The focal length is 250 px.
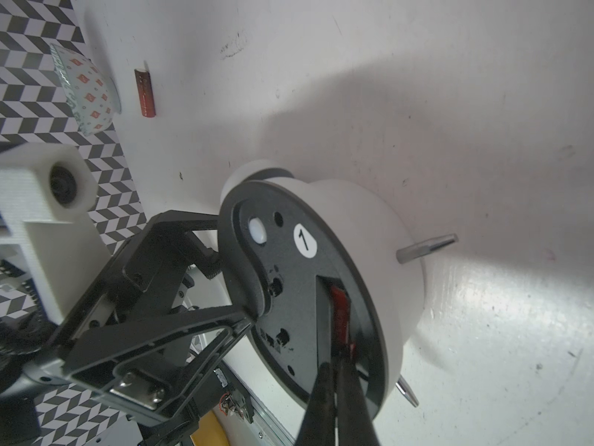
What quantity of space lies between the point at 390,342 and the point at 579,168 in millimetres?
77

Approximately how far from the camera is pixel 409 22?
9.5 centimetres

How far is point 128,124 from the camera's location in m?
0.460

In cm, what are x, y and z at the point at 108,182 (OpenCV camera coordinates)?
(-39.3, -7.7, 56.6)

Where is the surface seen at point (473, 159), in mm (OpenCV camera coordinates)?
(66, -22, 89)

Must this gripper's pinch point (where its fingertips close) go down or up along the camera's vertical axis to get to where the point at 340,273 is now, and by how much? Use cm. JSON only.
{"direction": "up", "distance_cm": 3.8}

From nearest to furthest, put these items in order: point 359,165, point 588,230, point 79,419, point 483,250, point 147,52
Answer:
1. point 588,230
2. point 483,250
3. point 359,165
4. point 147,52
5. point 79,419

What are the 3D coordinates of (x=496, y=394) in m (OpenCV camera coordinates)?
(0.090, 0.073, 0.102)

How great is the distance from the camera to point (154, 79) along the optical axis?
0.308 meters

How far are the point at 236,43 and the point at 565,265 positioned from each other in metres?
0.208

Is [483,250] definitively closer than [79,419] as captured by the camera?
Yes

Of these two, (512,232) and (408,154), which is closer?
(512,232)

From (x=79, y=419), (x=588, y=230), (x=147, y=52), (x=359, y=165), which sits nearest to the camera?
(x=588, y=230)

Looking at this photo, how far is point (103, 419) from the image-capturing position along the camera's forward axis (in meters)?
0.618

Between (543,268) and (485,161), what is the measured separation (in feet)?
0.134

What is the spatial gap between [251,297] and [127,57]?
38.0 centimetres

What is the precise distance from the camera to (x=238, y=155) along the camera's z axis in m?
0.214

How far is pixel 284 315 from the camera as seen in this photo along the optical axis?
123mm

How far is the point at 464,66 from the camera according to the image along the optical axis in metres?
0.085

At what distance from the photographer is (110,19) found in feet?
1.200

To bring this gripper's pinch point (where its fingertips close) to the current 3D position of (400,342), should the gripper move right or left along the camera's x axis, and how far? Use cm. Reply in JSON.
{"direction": "right", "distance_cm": 2.8}

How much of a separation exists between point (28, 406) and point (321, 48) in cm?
27.2

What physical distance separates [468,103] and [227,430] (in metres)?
0.764

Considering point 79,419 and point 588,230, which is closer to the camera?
point 588,230

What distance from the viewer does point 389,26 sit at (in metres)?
0.101

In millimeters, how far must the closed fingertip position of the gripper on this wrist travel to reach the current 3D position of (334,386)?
18

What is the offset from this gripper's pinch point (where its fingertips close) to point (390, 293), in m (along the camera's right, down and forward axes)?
(0.024, -0.031, -0.007)
